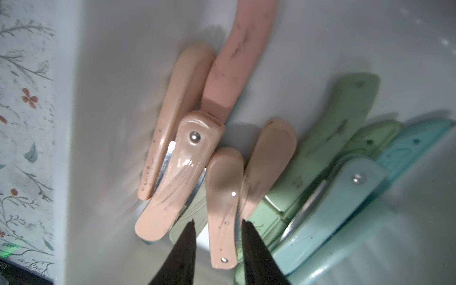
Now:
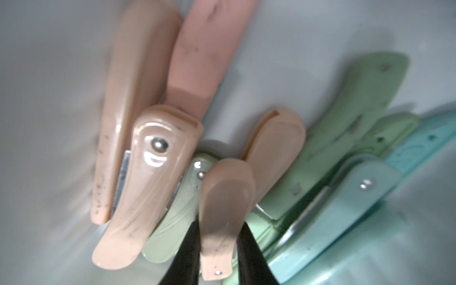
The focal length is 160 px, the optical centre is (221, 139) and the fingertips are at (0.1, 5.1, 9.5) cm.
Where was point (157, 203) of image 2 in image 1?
[188, 182]
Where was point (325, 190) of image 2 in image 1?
[324, 183]
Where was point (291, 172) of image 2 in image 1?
[292, 167]
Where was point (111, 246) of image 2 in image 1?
[150, 218]
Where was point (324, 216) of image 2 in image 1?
[323, 206]
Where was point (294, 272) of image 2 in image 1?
[300, 262]
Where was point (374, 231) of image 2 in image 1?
[368, 221]
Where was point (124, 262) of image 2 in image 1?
[157, 234]
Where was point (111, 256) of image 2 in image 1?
[148, 227]
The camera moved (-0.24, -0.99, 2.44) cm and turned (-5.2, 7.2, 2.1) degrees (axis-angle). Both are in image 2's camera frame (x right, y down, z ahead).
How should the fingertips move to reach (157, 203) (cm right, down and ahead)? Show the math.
Same point in image 1: (188, 182)
Lens distortion: small
With the camera's turn undone = (188, 182) rotated by (5.2, -7.2, -2.1) degrees = (169, 169)
Disparity in y = 169 - 203 = -34 px
Pixels from centre = 169 - 139 = 30 px
Depth = (focal length * move down - pixels from centre * move ahead) / disparity = (160 * (-0.99) - 30 * 2.44) / (-34) = (-158.4 - 73.2) / (-34) = -231.6 / (-34) = 6.8 cm
Right of the camera ~ -2.7 cm
Down from the camera ~ 2.5 cm
From the fingertips = (right, down, depth) - fingertips = (-2.7, 2.5, 6.8) - (0.1, 5.1, 9.5) = (-2.8, -2.6, -2.7) cm
If I closed now, would that point be between the fingertips? no
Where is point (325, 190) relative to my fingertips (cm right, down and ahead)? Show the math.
Same point in image 1: (324, 183)
Lens distortion: small
With the camera's turn undone = (324, 183) rotated by (5.2, -7.2, -2.1) degrees = (297, 162)
Disparity in x = 297 - 325 = -28 px
Pixels from centre = 297 - 221 = 76 px
Depth = (focal length * move right - pixels from centre * move ahead) / disparity = (160 * (-0.24) - 76 * 2.44) / (-28) = (-38.4 - 185.44) / (-28) = -223.84 / (-28) = 8.0 cm
Right of the camera ~ 5.2 cm
Down from the camera ~ 2.3 cm
From the fingertips = (right, down, depth) - fingertips = (5.2, 2.3, 8.0) - (0.1, 5.1, 9.5) = (5.1, -2.8, -1.5) cm
If I closed now, would that point be between the fingertips? no
